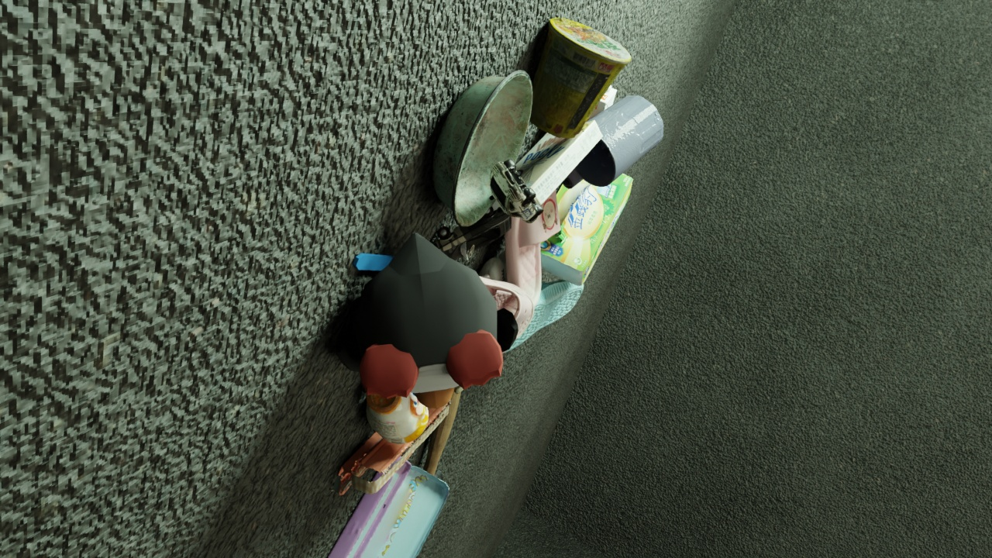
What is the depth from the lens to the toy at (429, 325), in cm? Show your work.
Edges: (335, 344), (499, 346)
True size across the view ≈ 15.8 cm
Apparent size = √((499 - 335)² + (346 - 344)²) = 164 px
Focal length ≈ 710 px
Depth = focal length · true size / apparent size = 710 · 15.8 / 164 = 68.4 cm
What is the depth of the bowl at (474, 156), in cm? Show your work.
Edges: (528, 74), (455, 220)
True size across the view ≈ 15.8 cm
Apparent size = √((528 - 455)² + (220 - 74)²) = 163 px
Depth = focal length · true size / apparent size = 710 · 15.8 / 163 = 68.8 cm
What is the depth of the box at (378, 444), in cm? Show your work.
Edges: (449, 405), (363, 491)
True size across the view ≈ 14.5 cm
Apparent size = √((449 - 363)² + (491 - 405)²) = 122 px
Depth = focal length · true size / apparent size = 710 · 14.5 / 122 = 84.4 cm
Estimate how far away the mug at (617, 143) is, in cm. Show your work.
Edges: (564, 183), (655, 107)
True size across the view ≈ 15.8 cm
Apparent size = √((655 - 564)² + (183 - 107)²) = 119 px
Depth = focal length · true size / apparent size = 710 · 15.8 / 119 = 94.3 cm
